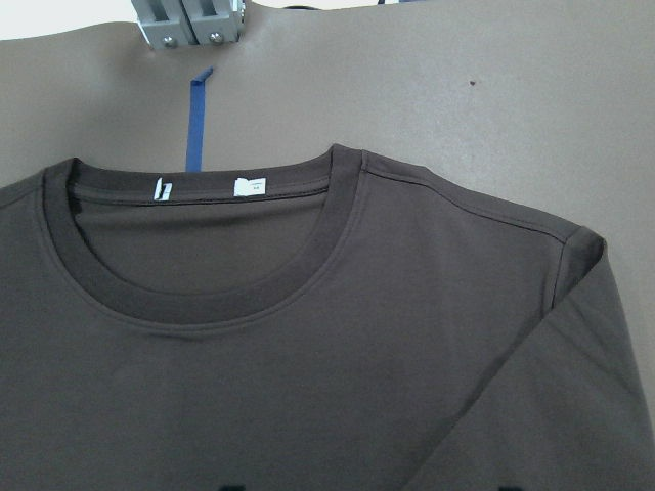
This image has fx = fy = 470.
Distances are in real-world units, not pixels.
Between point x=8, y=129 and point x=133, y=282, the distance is 16 centimetres.
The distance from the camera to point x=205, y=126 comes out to 33 centimetres.
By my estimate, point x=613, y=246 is 29 centimetres from the camera.
